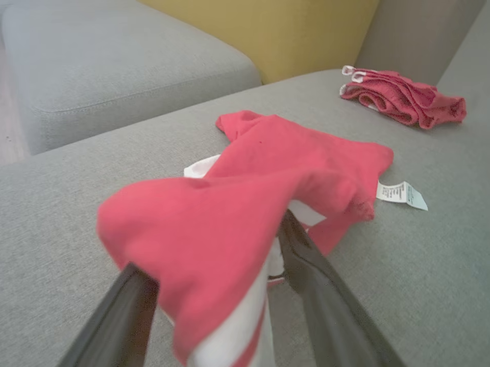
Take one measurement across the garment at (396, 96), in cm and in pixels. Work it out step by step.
True size ≈ 19.1 cm
Edges: (351, 80), (462, 121)
Apparent size = √((462 - 351)² + (121 - 80)²) = 118 px
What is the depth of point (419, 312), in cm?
18.9
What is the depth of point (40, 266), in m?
0.19
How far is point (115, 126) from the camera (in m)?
0.50
